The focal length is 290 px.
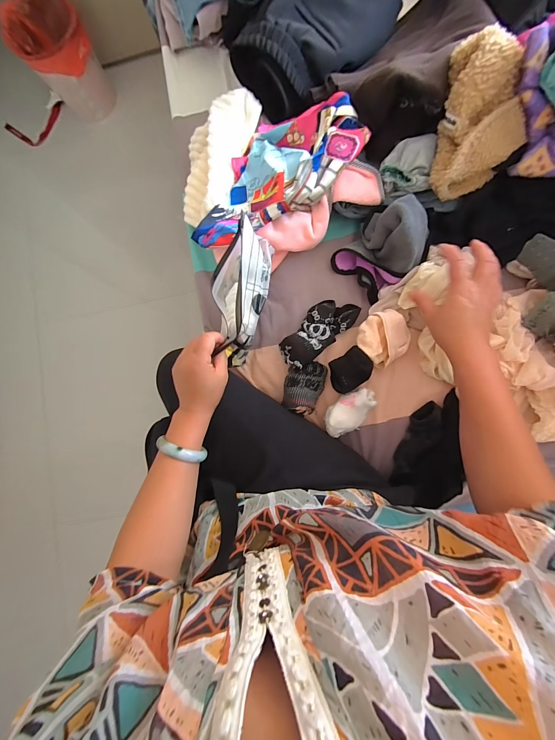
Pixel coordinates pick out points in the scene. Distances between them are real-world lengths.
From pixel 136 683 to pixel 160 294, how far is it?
2159 mm

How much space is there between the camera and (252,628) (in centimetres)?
22.2

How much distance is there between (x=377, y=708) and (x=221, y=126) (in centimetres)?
74.1

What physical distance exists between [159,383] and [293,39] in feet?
2.10

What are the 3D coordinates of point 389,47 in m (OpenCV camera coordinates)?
(0.221, -0.635, 0.574)

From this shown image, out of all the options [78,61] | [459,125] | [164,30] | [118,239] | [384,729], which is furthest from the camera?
[118,239]

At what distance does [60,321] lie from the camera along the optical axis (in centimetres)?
138.0

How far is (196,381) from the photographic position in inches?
16.13

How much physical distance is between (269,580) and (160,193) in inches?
82.74

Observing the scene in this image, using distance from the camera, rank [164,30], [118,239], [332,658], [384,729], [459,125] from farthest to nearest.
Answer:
[118,239] → [164,30] → [459,125] → [332,658] → [384,729]

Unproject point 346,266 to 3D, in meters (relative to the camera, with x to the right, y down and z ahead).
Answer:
(0.127, -0.190, 0.536)

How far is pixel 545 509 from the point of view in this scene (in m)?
0.31

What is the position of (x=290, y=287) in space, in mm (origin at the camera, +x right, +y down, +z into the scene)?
(25, -156, 552)

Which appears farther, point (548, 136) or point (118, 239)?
point (118, 239)

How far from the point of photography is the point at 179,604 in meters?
0.29

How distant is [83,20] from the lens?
43.63 inches

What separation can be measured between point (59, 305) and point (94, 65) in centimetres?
96.3

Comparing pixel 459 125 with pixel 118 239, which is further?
pixel 118 239

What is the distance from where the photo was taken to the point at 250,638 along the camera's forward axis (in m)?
0.21

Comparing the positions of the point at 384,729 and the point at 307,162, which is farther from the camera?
the point at 307,162

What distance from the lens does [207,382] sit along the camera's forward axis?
0.42 meters

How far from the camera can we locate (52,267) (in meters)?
1.38

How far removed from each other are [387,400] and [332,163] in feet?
1.32
